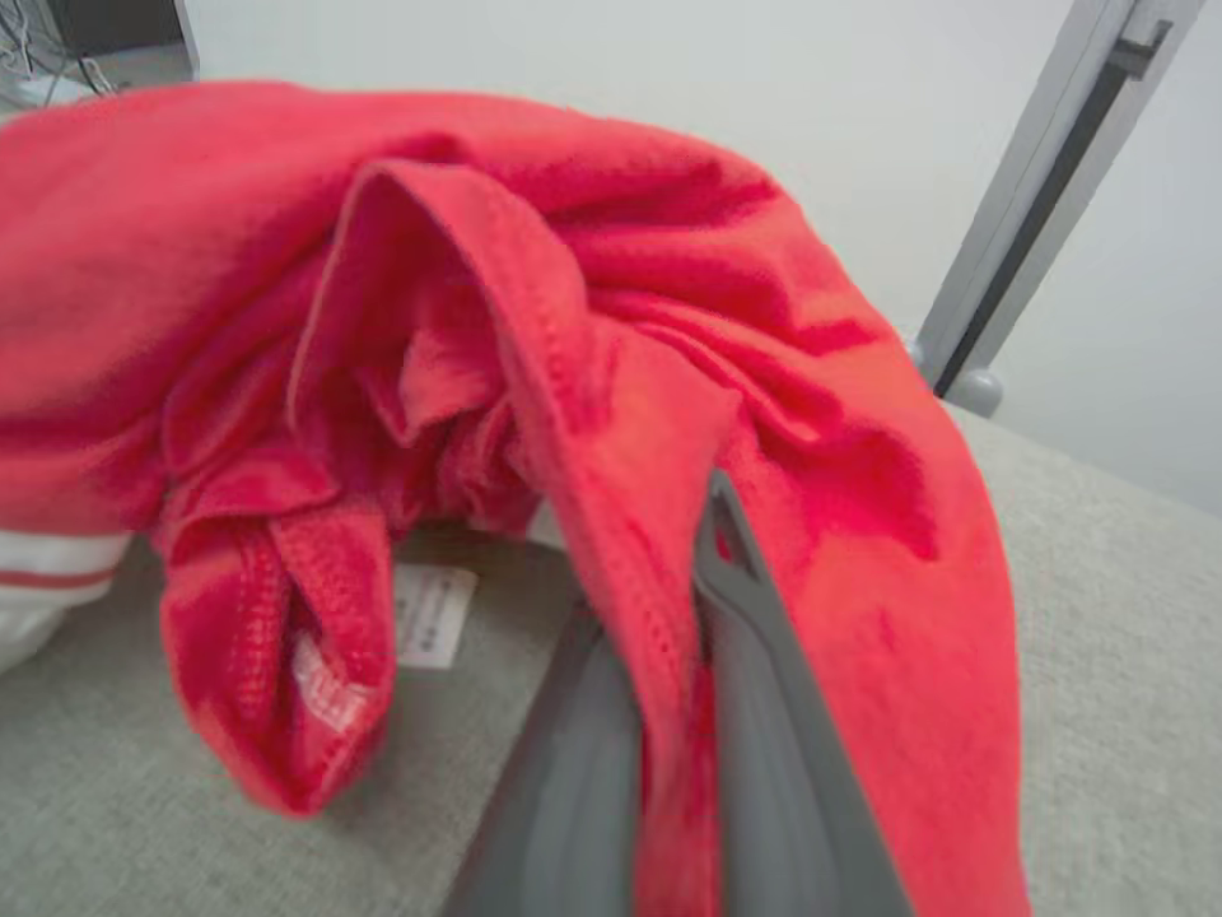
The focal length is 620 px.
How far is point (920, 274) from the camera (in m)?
0.507
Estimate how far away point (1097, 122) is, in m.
0.407
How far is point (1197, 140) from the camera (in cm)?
37.9
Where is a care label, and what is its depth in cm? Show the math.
Location: (430, 587)
Opposite edges: (431, 667), (436, 566)
Size in pixels = √((436 − 431)² + (667 − 566)²) = 101 px
Real size ≈ 2.5 cm
Depth = focal length × real size / size in pixels = 620 × 2.5 / 101 = 15.3 cm
